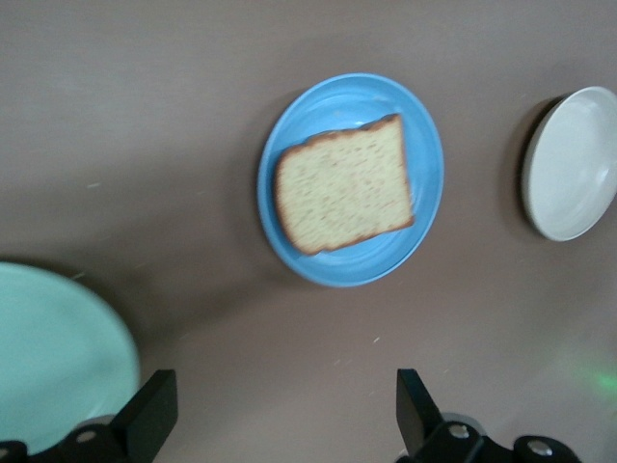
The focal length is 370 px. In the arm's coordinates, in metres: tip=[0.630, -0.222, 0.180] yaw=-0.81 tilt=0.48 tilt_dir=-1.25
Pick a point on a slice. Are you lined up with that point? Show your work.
Slice: at (341, 182)
Spot straight below the gripper: (206, 251)
Offset right in the image ~ 0.128 m
Offset up in the image ~ 0.053 m
Image right, in the arm's axes = (cos(yaw), sin(yaw)) = (cos(-0.81), sin(-0.81)) = (0.689, -0.724)
Image up, in the arm's axes = (-sin(yaw), cos(yaw)) = (0.724, 0.689)
Move = offset right * image right + offset up * image up = 0.128 * (0.689, -0.724) + 0.053 * (0.724, 0.689) = (0.127, -0.056) m
Goal = tip + move = (0.630, -0.222) + (0.127, -0.056) = (0.757, -0.278) m
Length of the move = sqrt(0.127**2 + (-0.056)**2) = 0.139 m
Lined up (within 0.02 m)? 0.139 >= 0.02, so no
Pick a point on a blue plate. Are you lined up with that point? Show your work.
Blue plate: at (350, 100)
Spot straight below the gripper: (206, 251)
Offset right in the image ~ 0.143 m
Offset up in the image ~ 0.127 m
Image right, in the arm's axes = (cos(yaw), sin(yaw)) = (cos(-0.81), sin(-0.81)) = (0.689, -0.724)
Image up, in the arm's axes = (-sin(yaw), cos(yaw)) = (0.724, 0.689)
Move = offset right * image right + offset up * image up = 0.143 * (0.689, -0.724) + 0.127 * (0.724, 0.689) = (0.190, -0.016) m
Goal = tip + move = (0.630, -0.222) + (0.190, -0.016) = (0.820, -0.238) m
Length of the move = sqrt(0.190**2 + (-0.016)**2) = 0.191 m
Lined up (within 0.02 m)? 0.191 >= 0.02, so no
